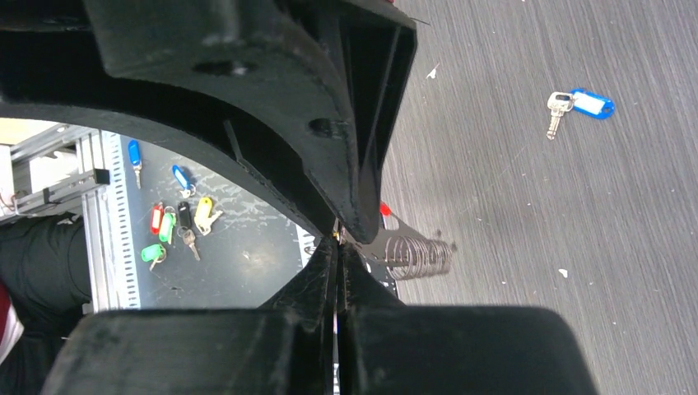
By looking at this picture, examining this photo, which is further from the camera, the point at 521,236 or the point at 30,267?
the point at 30,267

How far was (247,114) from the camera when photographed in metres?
0.10

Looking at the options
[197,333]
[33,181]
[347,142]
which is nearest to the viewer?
[197,333]

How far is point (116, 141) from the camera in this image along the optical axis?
657 millimetres

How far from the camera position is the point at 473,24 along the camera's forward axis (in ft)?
1.41

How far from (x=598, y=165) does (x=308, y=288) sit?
0.41 metres

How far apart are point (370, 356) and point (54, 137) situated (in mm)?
889

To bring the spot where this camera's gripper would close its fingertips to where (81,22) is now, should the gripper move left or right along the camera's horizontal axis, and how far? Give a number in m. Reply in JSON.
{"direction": "left", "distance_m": 0.040}

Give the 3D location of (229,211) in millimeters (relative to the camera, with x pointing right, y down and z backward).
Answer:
(-181, 14, -557)

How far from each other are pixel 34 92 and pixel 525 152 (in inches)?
17.19

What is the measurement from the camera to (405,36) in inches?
4.16

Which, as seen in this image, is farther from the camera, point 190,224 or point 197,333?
point 190,224

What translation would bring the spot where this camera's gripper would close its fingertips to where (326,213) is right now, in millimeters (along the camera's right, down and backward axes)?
(-5, -13, 0)

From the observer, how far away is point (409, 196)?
1.498 feet

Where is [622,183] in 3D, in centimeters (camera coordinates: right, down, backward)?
(29.4, -1.9, -37.3)

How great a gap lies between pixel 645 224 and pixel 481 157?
0.583 feet

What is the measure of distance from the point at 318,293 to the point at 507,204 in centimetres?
38.1

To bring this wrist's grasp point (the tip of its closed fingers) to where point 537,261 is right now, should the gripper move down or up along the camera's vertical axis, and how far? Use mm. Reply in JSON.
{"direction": "down", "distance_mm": 49}

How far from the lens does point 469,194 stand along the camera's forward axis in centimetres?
42.9

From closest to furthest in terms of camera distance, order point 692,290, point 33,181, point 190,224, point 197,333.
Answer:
1. point 197,333
2. point 692,290
3. point 190,224
4. point 33,181

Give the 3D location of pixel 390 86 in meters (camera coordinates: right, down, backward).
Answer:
(0.015, -0.037, -0.115)

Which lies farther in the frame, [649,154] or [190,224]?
[190,224]

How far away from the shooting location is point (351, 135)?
80mm

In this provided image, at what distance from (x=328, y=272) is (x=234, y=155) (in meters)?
0.04

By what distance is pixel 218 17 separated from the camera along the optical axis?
0.04 meters

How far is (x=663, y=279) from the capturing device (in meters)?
0.36

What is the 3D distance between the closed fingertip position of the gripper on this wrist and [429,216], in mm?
316
